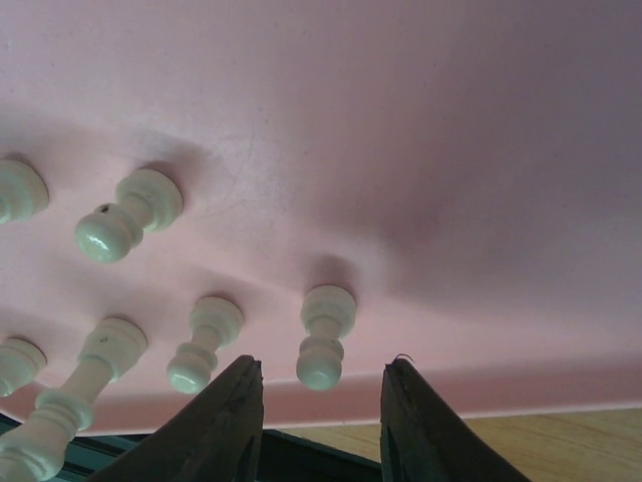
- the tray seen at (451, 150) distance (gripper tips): 62 mm
